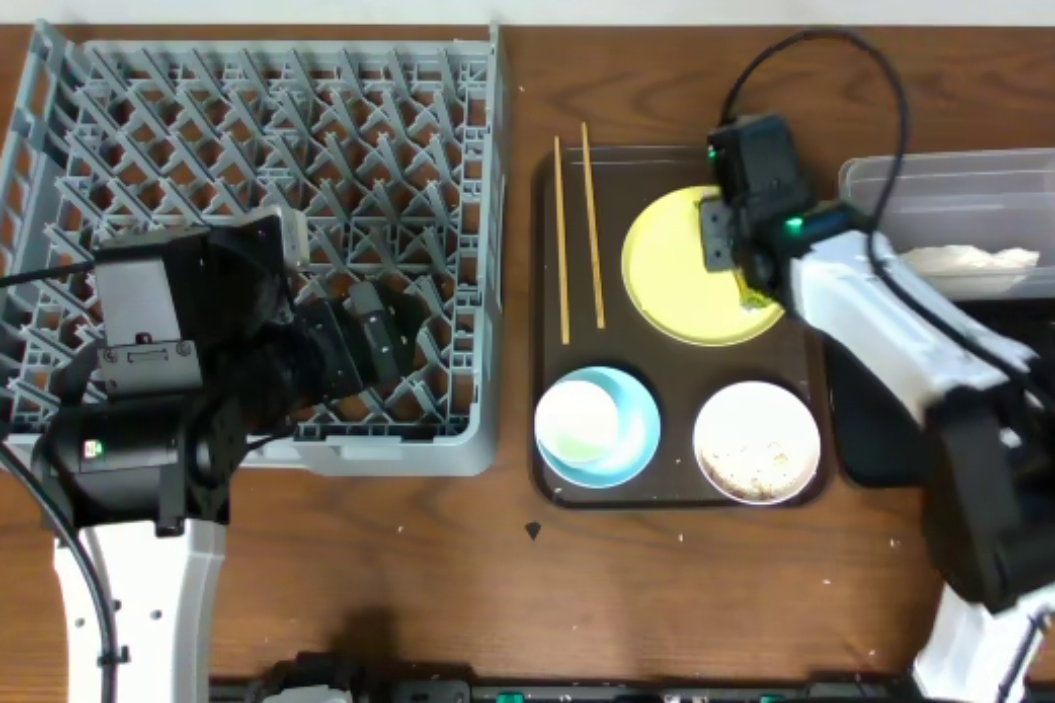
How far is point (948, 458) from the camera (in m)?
0.48
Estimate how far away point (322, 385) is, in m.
0.60
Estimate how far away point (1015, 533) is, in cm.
48.7
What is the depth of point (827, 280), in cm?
60.8
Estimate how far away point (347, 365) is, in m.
0.58
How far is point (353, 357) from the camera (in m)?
0.58
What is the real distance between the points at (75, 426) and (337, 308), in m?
0.18
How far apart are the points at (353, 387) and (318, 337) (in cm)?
3.9
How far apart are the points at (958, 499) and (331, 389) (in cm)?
37.8
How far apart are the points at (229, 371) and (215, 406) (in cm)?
5.6
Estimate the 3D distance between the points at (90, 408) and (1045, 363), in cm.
48.9
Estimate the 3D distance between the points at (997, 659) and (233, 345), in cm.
50.9
